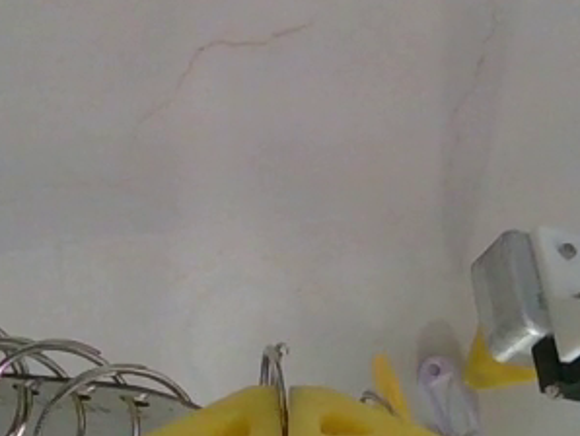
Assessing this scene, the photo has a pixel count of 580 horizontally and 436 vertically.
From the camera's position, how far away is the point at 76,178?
330 millimetres

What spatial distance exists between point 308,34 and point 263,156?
8.3cm

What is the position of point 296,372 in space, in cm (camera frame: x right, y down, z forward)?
(0.3, 6.8, 35.1)

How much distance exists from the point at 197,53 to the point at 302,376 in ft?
0.536

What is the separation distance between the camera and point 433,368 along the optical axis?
15.16 inches

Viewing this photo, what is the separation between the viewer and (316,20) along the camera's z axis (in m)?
0.421

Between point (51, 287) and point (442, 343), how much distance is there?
7.64 inches

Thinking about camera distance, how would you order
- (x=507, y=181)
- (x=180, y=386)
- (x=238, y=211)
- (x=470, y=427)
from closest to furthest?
(x=180, y=386) → (x=238, y=211) → (x=470, y=427) → (x=507, y=181)

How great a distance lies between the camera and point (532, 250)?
266 mm

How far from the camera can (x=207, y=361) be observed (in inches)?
13.10

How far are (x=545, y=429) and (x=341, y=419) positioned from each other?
0.356 meters

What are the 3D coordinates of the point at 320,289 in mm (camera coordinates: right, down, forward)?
(14, 33, 369)

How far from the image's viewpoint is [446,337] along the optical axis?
1.297ft

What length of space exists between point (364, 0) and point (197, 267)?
198mm

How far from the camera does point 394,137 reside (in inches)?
16.53

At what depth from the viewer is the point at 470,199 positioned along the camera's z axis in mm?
431

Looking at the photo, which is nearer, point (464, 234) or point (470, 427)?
point (470, 427)

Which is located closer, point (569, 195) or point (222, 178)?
point (222, 178)

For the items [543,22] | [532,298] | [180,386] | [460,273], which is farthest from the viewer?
[543,22]

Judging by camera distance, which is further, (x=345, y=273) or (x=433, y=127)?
(x=433, y=127)

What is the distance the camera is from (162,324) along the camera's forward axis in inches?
12.93

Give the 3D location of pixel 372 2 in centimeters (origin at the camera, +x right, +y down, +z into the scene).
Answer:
(4.9, -12.8, 44.5)

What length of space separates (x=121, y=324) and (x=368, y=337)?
0.120 m
